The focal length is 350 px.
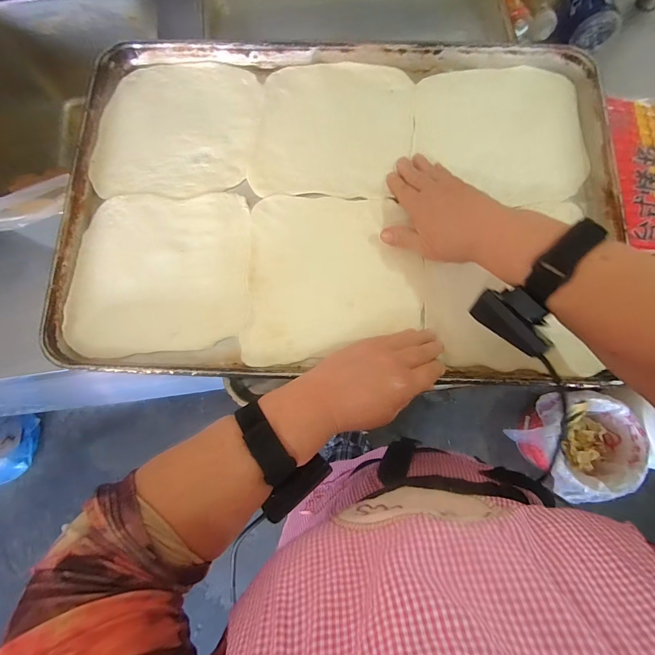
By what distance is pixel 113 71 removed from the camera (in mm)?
449

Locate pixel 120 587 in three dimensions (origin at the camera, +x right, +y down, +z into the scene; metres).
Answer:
(-0.127, 0.159, 0.215)

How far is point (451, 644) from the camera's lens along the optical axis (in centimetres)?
15.5

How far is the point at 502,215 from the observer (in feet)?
0.98

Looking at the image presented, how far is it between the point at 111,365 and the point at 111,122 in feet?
0.98

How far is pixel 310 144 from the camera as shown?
1.414 ft

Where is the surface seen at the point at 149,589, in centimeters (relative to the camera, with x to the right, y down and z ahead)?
(-11.3, 16.6, 22.2)

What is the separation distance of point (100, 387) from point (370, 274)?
1.14 m

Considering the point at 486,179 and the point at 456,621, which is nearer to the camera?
the point at 456,621

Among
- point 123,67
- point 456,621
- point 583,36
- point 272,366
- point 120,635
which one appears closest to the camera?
point 456,621

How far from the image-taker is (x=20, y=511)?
1325mm

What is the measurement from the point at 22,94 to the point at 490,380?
79.2cm

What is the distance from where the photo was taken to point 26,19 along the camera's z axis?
0.53 meters

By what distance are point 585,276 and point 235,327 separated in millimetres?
314

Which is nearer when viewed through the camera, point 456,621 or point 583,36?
point 456,621

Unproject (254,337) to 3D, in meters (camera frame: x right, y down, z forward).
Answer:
(-0.078, 0.010, 0.378)

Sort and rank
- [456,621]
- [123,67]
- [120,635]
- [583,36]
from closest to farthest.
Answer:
1. [456,621]
2. [120,635]
3. [123,67]
4. [583,36]

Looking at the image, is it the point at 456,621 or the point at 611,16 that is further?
the point at 611,16

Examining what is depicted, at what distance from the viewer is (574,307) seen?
265 millimetres

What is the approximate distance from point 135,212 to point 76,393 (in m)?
0.99

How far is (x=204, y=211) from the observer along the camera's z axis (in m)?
0.41

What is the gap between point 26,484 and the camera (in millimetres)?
1324

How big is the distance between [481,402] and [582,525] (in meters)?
1.14
